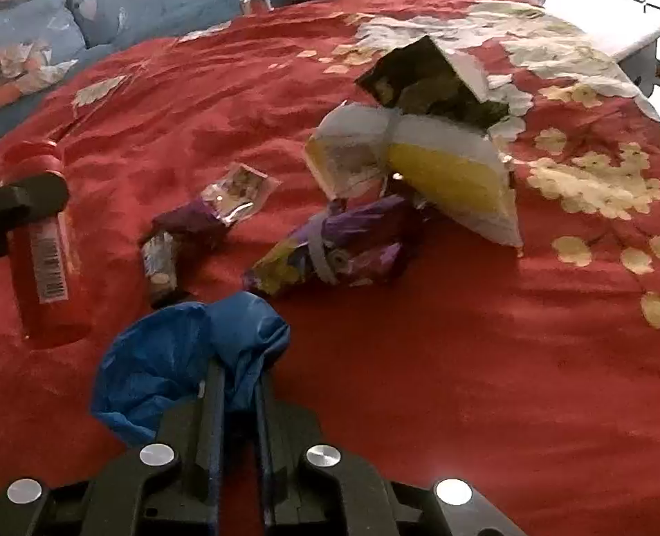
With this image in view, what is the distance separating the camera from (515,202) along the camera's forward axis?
196 mm

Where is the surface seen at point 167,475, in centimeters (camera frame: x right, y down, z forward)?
(-2.9, 4.0, 6.9)

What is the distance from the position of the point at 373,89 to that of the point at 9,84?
1980 mm

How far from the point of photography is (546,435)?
0.389ft

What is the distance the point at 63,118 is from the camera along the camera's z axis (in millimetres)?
471

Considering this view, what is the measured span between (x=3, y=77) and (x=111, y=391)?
2.166 m

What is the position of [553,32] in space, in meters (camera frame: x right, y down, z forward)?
(0.256, -0.244, 0.360)

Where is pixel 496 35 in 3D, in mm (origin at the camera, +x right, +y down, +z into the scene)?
(182, -230, 364)

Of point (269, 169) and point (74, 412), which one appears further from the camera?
point (269, 169)

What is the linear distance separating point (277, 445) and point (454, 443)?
0.224ft

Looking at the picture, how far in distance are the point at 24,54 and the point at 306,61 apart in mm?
2058

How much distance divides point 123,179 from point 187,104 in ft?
0.403

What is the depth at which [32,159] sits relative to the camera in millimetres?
152

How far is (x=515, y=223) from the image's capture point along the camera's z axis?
0.599 feet

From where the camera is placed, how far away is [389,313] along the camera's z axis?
168mm

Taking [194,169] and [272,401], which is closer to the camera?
[272,401]

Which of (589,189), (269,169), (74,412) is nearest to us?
(74,412)

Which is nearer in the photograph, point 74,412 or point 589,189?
point 74,412

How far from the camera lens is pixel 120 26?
191.6 cm

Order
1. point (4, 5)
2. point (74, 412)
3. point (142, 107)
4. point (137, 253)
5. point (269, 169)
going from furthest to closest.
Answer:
point (4, 5) → point (142, 107) → point (269, 169) → point (137, 253) → point (74, 412)

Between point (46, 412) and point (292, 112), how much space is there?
0.858 feet

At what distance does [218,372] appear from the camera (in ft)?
0.355

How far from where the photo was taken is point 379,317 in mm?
167
